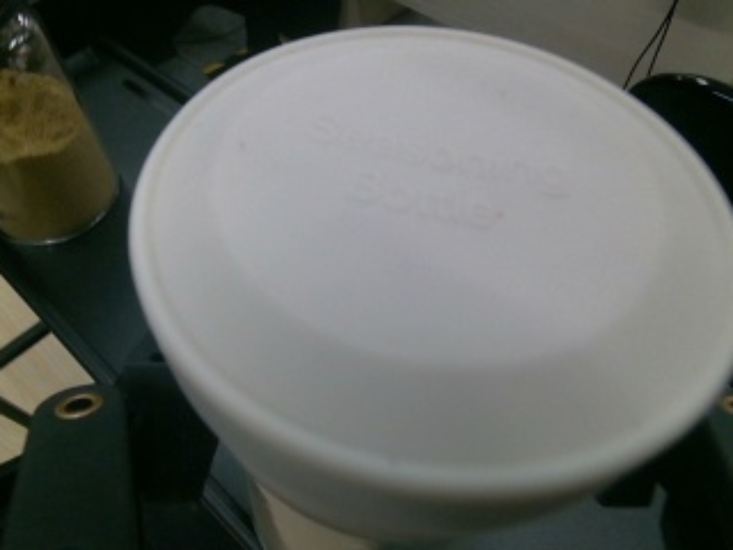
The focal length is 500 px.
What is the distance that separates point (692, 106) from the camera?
0.65 metres

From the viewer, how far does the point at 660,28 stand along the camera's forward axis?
1297 millimetres

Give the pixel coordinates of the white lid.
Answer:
(440, 264)

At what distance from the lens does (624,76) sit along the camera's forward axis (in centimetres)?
143.9

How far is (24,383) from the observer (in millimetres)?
492

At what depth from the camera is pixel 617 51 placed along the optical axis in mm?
1412

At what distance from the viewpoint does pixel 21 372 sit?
0.50 m

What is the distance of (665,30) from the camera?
1.30 metres
